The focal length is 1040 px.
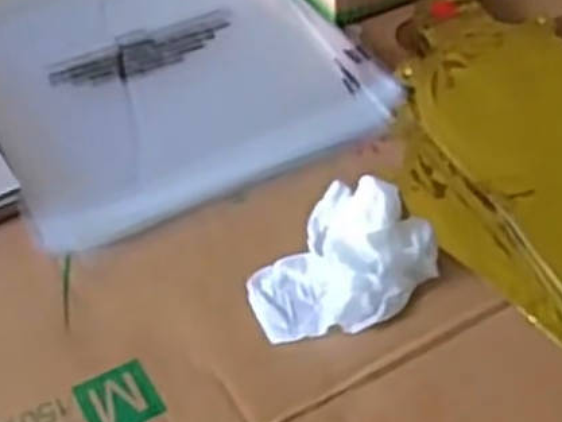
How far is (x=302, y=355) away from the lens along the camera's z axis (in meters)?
0.483

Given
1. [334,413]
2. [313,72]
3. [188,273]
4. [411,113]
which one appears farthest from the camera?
[313,72]

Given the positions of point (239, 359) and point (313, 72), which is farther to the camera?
point (313, 72)

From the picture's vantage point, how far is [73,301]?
1.674 ft

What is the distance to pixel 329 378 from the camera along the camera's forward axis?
476 millimetres

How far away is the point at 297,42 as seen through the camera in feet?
2.284

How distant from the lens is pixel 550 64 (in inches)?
23.91

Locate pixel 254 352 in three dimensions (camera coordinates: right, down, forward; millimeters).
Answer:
(-13, 66, 486)

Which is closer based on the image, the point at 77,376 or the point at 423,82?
the point at 77,376

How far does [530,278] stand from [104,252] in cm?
21.3

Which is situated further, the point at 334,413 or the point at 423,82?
the point at 423,82

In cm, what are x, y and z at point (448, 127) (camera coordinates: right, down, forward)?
(9.4, -4.7, 58.7)

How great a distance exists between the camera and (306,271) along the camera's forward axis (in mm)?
506

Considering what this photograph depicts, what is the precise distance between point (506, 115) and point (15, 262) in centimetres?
28.2

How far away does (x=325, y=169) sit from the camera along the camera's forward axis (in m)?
0.564

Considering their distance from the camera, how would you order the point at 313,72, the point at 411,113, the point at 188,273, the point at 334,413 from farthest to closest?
the point at 313,72, the point at 411,113, the point at 188,273, the point at 334,413

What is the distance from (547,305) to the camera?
49.9 centimetres

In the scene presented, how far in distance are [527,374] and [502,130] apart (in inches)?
6.35

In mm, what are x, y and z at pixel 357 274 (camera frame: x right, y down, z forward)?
(35, 29, 482)

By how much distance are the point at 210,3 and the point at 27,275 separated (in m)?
0.275

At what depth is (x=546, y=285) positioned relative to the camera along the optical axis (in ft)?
1.662

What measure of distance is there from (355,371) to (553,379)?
8.9cm

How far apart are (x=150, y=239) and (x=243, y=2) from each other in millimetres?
243
